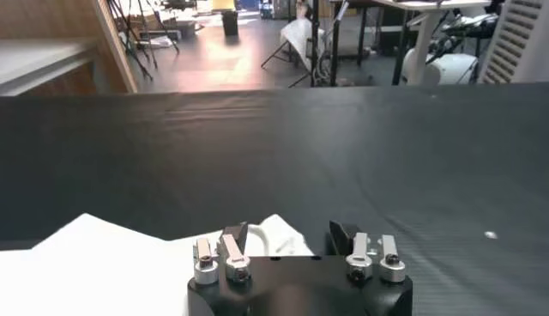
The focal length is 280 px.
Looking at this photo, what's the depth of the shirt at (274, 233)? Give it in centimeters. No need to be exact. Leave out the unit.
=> 25
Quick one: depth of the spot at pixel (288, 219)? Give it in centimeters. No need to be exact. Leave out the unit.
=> 25
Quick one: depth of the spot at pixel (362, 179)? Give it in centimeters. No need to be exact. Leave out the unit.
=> 29
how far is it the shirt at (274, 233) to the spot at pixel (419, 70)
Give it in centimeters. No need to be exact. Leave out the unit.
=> 151
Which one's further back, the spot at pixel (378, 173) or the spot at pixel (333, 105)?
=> spot at pixel (333, 105)
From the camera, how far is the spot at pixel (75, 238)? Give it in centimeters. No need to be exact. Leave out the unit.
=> 24
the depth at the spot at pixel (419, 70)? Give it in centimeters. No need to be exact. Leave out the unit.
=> 145
